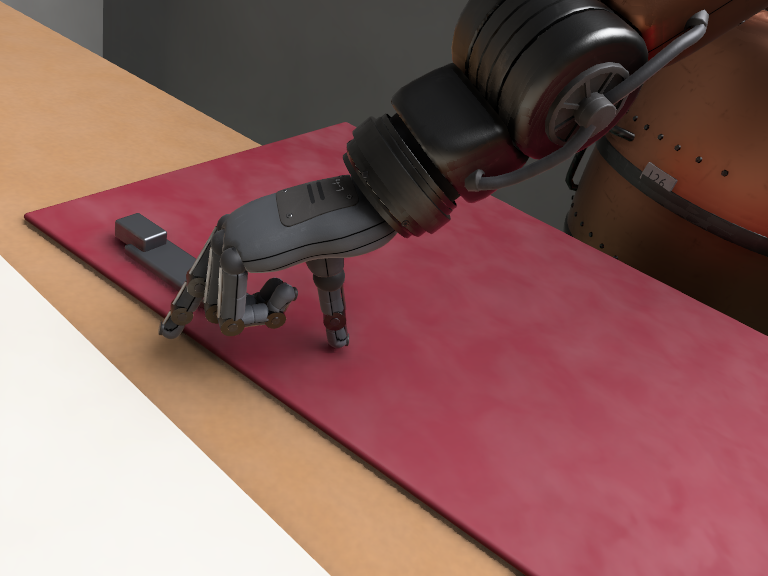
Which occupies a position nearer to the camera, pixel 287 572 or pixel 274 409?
pixel 287 572

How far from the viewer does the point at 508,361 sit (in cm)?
42.7

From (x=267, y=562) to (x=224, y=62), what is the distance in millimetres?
1925

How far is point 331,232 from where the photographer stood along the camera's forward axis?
0.947 feet

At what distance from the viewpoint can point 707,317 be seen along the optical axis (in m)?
0.57

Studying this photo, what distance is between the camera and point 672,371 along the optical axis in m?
0.47

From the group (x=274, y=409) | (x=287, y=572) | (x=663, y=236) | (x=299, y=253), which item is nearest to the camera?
(x=287, y=572)

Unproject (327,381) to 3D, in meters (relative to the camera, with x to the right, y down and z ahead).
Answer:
(-0.034, 0.056, 0.361)

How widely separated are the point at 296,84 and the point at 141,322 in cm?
158.6

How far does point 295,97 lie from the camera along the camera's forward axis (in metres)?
1.83

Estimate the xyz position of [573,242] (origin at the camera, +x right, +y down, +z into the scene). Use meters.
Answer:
(0.196, -0.047, 0.620)

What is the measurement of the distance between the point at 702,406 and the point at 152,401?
38.5 centimetres

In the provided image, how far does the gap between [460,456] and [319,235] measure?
0.15m

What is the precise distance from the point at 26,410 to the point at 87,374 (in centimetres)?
3.3

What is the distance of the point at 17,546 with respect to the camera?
0.23 metres

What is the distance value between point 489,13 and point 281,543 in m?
0.25

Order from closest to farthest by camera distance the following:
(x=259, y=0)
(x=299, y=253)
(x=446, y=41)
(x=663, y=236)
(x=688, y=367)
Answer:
1. (x=299, y=253)
2. (x=688, y=367)
3. (x=663, y=236)
4. (x=446, y=41)
5. (x=259, y=0)

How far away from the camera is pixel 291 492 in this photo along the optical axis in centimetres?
30.2

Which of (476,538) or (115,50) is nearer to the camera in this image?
(476,538)

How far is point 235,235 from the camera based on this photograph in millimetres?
296

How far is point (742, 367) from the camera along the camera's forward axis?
1.674ft

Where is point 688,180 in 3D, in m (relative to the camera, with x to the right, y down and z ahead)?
(0.344, -0.121, 0.677)

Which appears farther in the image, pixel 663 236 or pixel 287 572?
pixel 663 236
